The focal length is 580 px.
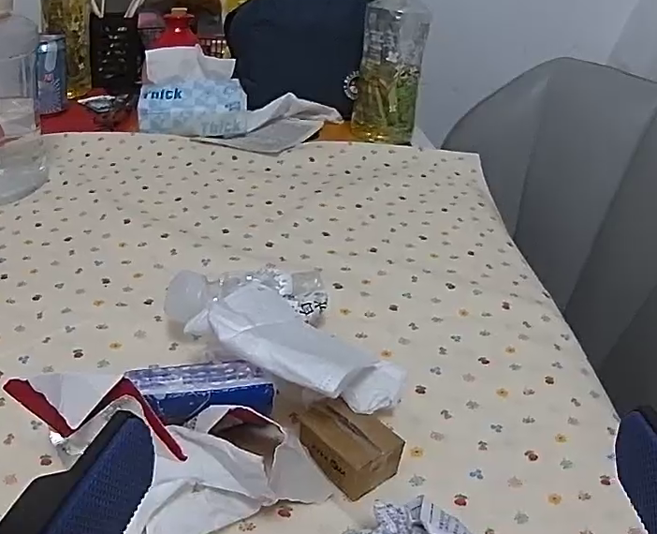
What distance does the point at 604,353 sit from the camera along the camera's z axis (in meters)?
0.67

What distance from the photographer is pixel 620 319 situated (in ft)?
2.12

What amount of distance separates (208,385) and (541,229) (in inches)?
23.55

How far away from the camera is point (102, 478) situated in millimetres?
91

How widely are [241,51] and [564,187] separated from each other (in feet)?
1.60

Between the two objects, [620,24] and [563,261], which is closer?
[563,261]

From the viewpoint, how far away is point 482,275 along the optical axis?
0.47 metres

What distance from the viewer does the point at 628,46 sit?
3.621 feet

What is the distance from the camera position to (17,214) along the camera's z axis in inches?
19.37

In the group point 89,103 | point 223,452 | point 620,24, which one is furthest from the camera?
point 620,24

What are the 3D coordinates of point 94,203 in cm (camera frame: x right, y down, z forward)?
(-22.3, -5.9, 51.5)

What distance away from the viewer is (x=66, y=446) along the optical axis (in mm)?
254

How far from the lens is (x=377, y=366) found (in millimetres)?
321

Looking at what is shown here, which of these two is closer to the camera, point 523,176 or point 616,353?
point 616,353

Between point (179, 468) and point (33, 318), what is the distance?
0.621 ft

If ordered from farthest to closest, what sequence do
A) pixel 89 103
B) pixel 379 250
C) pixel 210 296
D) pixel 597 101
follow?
1. pixel 89 103
2. pixel 597 101
3. pixel 379 250
4. pixel 210 296

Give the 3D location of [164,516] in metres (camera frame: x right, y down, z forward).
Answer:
(-0.076, 0.112, 0.236)

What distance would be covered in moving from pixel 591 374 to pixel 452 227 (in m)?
0.22

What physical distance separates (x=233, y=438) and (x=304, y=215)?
30.3 cm

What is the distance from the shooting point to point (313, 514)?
0.858ft

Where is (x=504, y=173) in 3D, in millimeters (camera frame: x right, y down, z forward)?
(240, -127, 754)

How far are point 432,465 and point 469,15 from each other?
1.03 metres

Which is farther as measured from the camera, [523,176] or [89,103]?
[89,103]
